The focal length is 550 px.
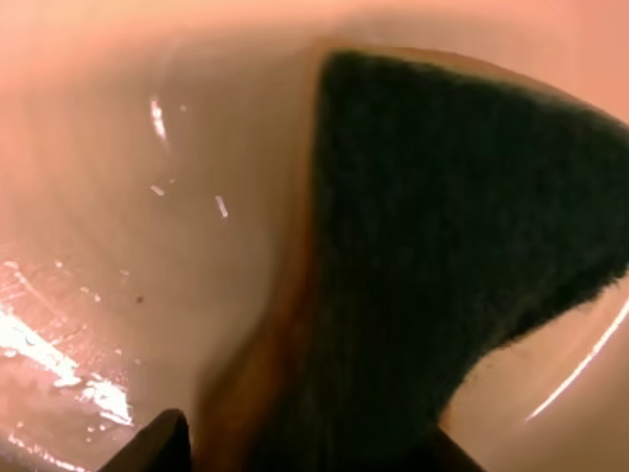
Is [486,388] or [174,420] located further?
[486,388]

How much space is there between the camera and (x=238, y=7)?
94 millimetres

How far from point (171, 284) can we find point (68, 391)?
0.090 ft

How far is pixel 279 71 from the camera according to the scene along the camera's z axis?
97mm

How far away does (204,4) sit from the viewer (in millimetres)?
93

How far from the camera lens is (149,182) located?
97mm

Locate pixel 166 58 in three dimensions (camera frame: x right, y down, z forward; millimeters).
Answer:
(-26, -31, 94)

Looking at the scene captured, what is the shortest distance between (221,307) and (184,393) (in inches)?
0.68

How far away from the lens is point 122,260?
9.8 centimetres

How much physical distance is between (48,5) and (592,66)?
97mm

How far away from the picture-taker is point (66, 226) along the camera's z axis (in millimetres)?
96

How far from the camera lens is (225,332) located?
3.94 inches

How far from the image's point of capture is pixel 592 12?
0.329 feet

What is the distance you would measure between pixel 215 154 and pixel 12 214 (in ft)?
0.12

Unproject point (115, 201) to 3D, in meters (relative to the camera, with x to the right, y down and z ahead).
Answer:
(-0.036, -0.006, 0.097)
